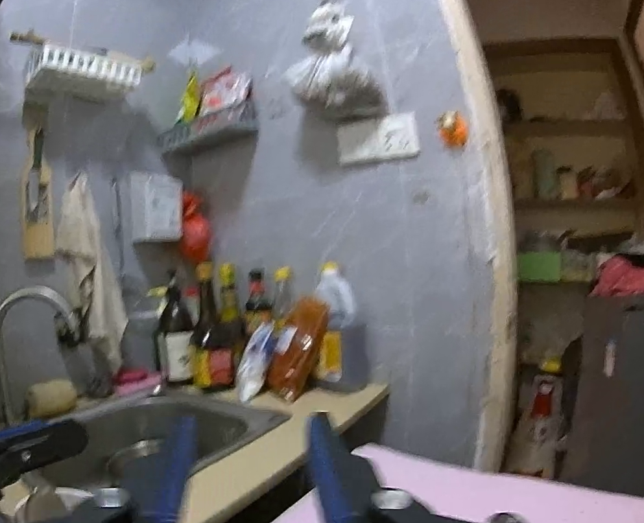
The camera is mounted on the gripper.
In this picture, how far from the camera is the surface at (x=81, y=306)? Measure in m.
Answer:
0.717m.
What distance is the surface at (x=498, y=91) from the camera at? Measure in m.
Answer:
1.825m.
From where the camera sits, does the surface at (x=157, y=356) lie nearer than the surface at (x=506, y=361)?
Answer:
Nope.
